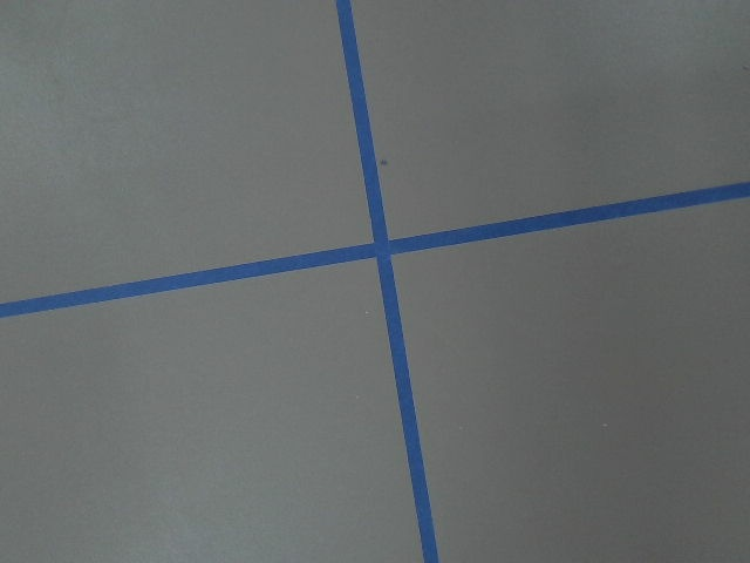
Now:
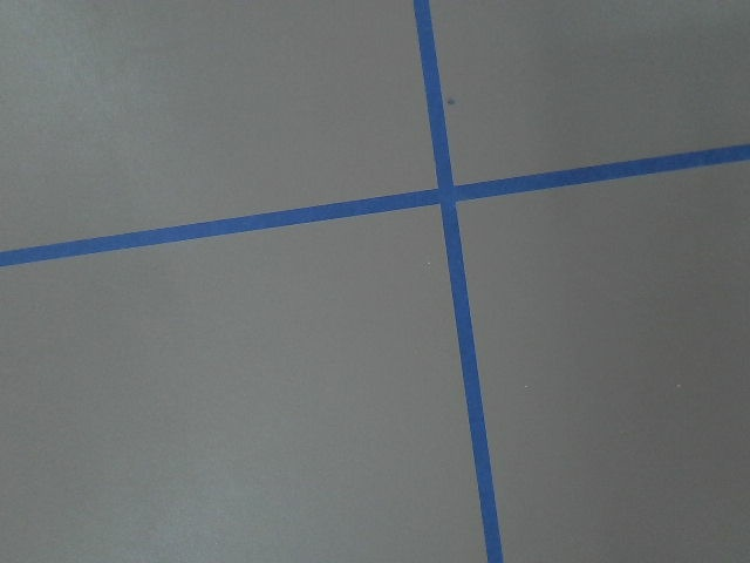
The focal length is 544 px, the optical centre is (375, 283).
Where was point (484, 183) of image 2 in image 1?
[416, 237]
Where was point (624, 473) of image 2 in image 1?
[557, 510]
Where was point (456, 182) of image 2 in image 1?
[391, 236]
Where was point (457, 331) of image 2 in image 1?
[395, 376]
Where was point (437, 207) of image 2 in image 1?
[374, 260]
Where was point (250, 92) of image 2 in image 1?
[198, 156]
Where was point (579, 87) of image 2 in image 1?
[501, 147]
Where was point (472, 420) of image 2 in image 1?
[412, 462]
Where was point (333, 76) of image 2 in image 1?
[275, 141]
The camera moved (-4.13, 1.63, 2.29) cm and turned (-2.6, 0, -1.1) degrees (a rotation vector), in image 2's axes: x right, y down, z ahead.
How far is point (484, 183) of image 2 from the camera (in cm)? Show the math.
Match in image 1: (416, 237)
Lens distortion: small
Without the rotation = (416, 237) rotated by (2.6, 0, 1.1) degrees = (417, 213)
Parallax in x = 417 - 484 = -67 px
Pixels from centre = 417 - 375 = 42 px
Depth = (focal length * move right - pixels from centre * move ahead) / parallax = (544 * (-4.13) - 42 * 2.29) / (-67) = (-2246.72 - 96.18) / (-67) = -2342.9 / (-67) = 35.0 cm
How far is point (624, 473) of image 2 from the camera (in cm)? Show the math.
Match in image 1: (557, 510)
Lens distortion: small
Without the rotation = (557, 510) rotated by (2.6, 0, 1.1) degrees = (550, 485)
Parallax in x = 550 - 624 = -74 px
Pixels from centre = 550 - 375 = 175 px
Depth = (focal length * move right - pixels from centre * move ahead) / parallax = (544 * (-4.13) - 175 * 2.29) / (-74) = (-2246.72 - 400.75) / (-74) = -2647.47 / (-74) = 35.8 cm
